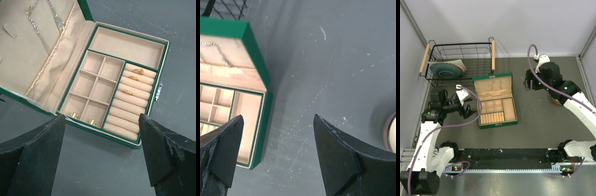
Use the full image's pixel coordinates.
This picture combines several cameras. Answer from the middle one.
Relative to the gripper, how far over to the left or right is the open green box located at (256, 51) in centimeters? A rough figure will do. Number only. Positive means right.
-4
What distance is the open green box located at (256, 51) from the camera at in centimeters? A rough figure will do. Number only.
26
